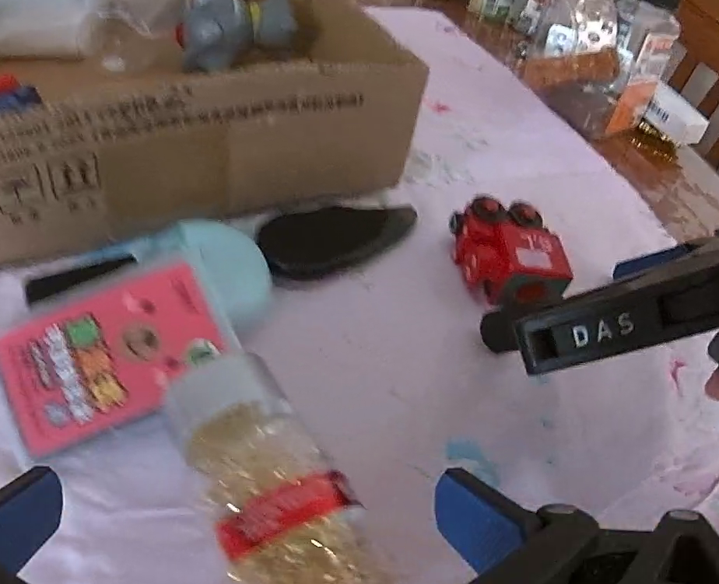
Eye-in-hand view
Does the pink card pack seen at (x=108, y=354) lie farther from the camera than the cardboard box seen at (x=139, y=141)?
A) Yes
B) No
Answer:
B
